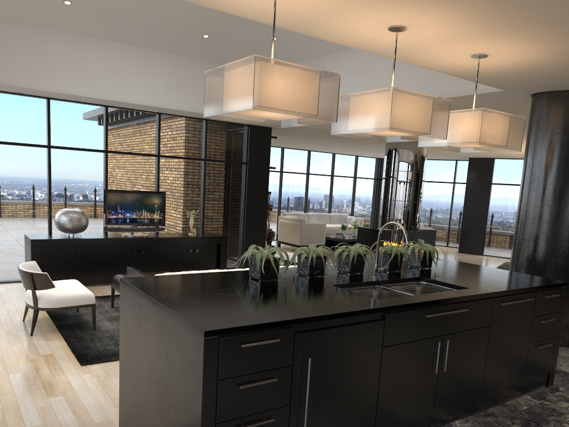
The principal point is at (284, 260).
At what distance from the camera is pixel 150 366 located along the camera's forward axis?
2.60 metres

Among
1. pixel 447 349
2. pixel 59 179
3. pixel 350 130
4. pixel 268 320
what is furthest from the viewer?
pixel 59 179

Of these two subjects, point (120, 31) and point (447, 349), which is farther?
point (120, 31)

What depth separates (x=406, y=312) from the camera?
2.77 meters

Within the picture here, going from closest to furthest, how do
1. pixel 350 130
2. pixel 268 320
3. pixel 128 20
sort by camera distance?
pixel 268 320, pixel 350 130, pixel 128 20

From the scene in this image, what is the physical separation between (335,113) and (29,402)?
9.76 ft

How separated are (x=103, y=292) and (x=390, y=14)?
5587 millimetres

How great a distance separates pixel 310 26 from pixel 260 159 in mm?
6120

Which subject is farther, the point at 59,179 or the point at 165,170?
the point at 165,170

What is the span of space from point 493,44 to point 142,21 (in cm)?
495

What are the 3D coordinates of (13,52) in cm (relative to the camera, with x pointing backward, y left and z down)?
(-635, 351, -269)

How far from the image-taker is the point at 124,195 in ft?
24.9

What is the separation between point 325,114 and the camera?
2639 mm

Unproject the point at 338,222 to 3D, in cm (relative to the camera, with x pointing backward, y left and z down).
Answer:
(-1559, -170, -122)

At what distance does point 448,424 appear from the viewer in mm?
3172

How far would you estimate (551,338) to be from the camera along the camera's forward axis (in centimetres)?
381

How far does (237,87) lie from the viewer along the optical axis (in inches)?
98.1

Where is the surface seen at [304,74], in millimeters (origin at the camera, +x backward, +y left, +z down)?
(-2521, -104, -957)

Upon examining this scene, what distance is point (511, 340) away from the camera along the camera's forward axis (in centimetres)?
347

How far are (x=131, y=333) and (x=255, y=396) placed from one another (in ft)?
3.21

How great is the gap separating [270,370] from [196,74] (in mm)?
6641

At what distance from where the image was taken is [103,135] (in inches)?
305

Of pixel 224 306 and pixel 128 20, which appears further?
pixel 128 20
